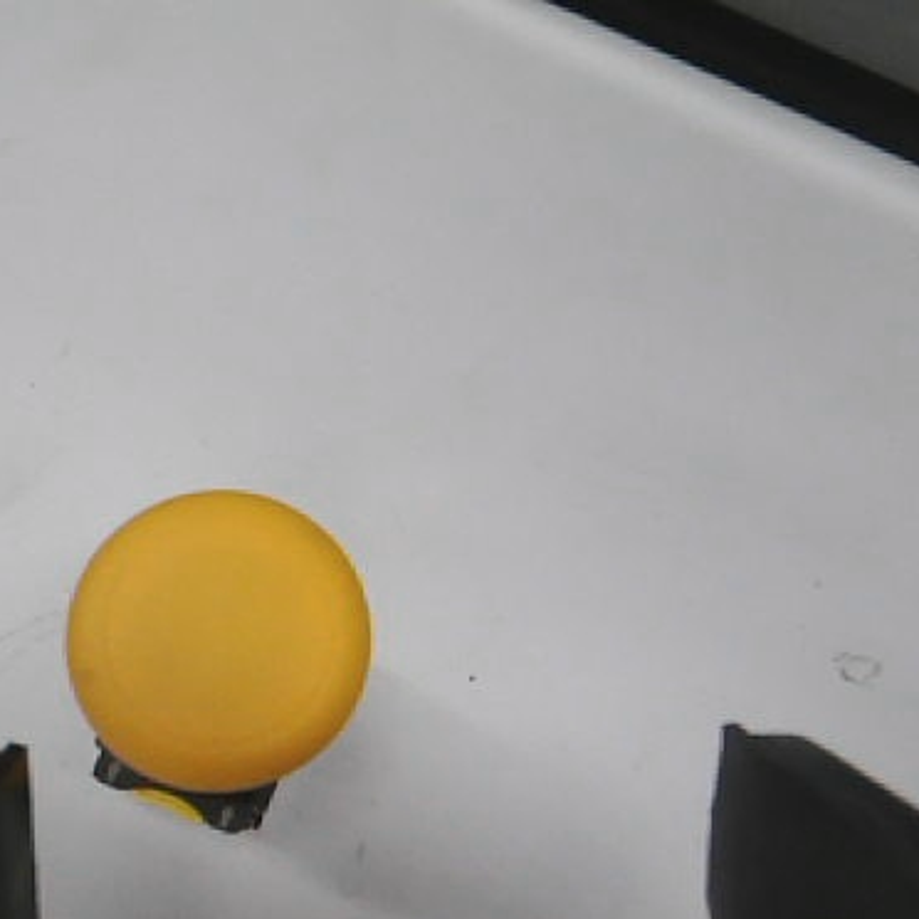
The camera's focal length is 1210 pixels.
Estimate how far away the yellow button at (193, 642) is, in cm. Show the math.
True span: about 3.8 cm
Opposite edges: (76, 595), (355, 709)
Span in the image = sqrt((355 - 76)^2 + (709 - 595)^2) = 301 px
Distance = focal length * true span / span in the image = 1210 * 3.8 / 301 = 15.3 cm
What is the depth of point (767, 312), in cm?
26.3
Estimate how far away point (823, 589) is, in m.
0.247
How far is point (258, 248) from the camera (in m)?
0.253
